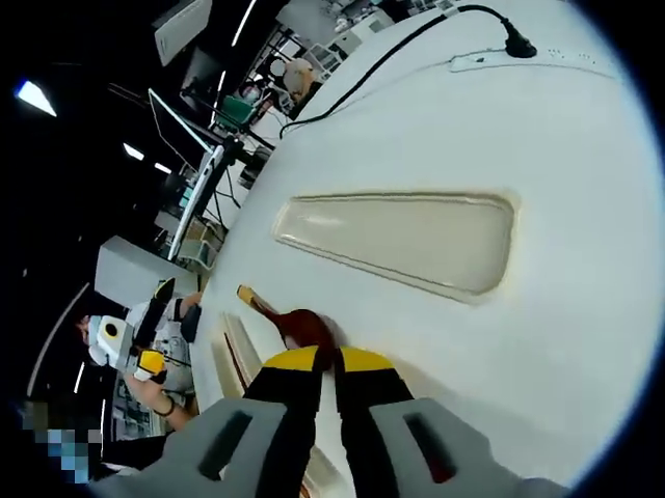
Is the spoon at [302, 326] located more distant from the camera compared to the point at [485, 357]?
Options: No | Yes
Yes
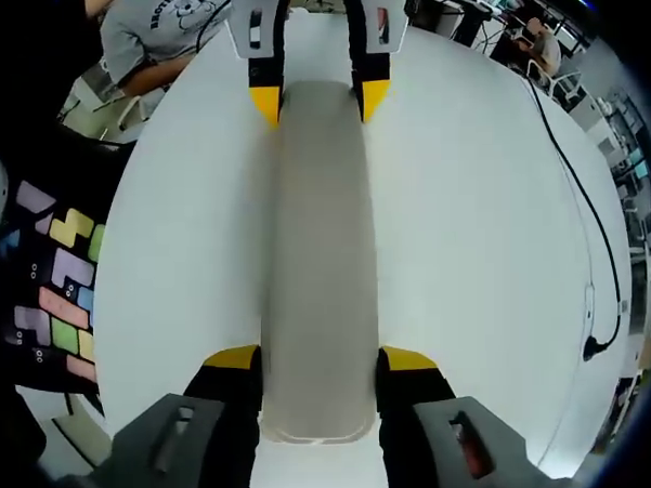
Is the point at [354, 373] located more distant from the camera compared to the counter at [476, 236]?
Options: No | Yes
No
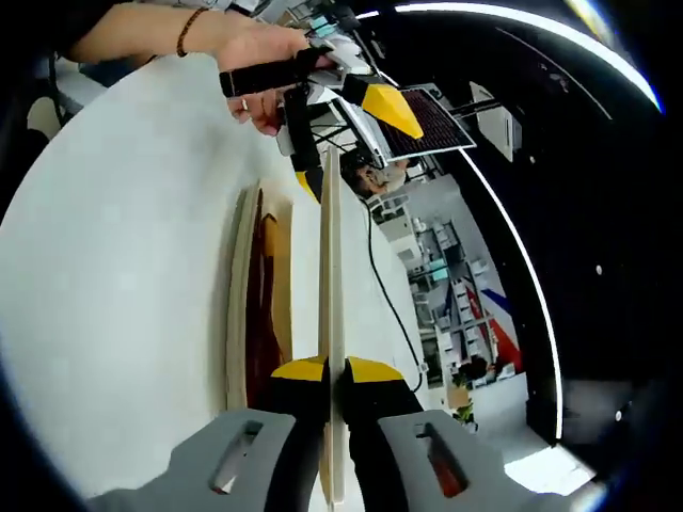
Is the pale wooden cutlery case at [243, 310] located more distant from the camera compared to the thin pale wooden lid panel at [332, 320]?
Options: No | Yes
Yes
